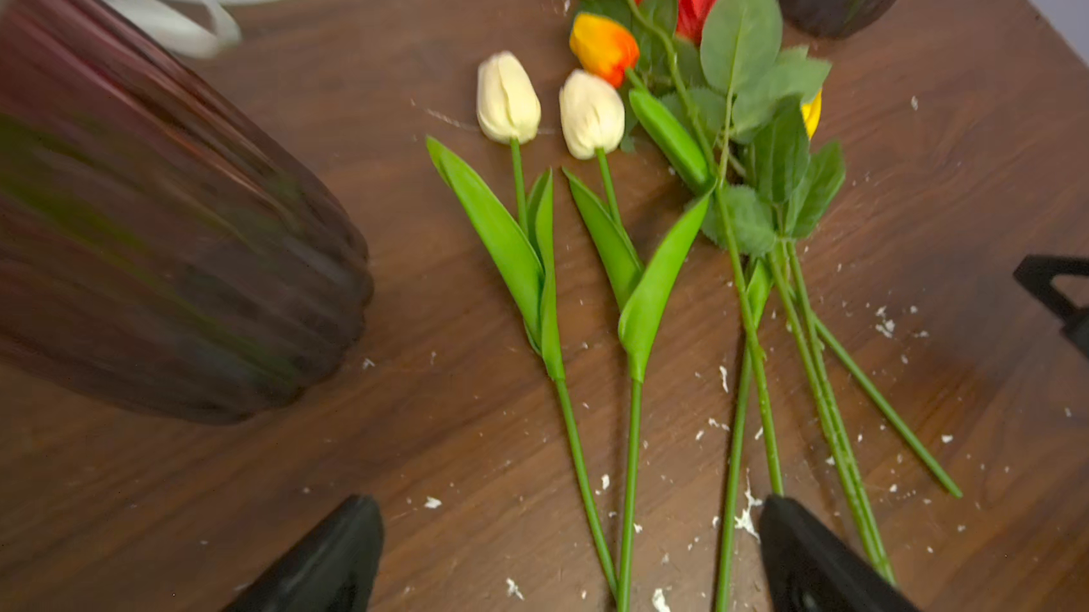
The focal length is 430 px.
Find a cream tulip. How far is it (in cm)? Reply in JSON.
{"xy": [592, 107], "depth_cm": 23.8}
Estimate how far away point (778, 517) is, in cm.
8.1
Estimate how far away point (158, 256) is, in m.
0.10
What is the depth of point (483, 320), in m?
0.22
